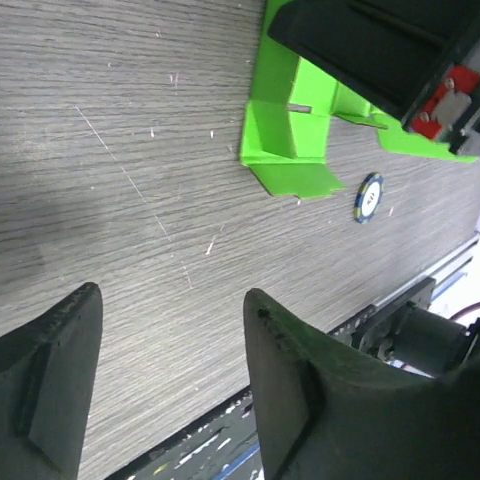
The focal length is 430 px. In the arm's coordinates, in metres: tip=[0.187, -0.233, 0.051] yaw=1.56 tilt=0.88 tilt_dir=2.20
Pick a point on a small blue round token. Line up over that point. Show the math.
Small blue round token: pixel (367, 200)
Spot straight below the gripper: (104, 260)
Gap right in the picture: about 0.238 m
Gap up in the picture: about -0.023 m, ignoring height (the point only appears above the landing spot because of the viewpoint)
Picture right, in the arm's axes = (cos(yaw), sin(yaw)) = (cos(1.56), sin(1.56)) = (0.011, 1.000)
Picture up, in the arm's axes = (-sin(yaw), cos(yaw)) = (-1.000, 0.011)
Move = gap right * picture right + gap up * picture up = 0.238 * (0.011, 1.000) + (-0.023) * (-1.000, 0.011) = (0.026, 0.238) m
New position = tip + move = (0.187, -0.233) + (0.026, 0.238) = (0.213, 0.005) m
Distance to move = sqrt(0.026^2 + 0.238^2) = 0.239 m
Already lined up (within 0.02 m)? 0.239 >= 0.02, so no
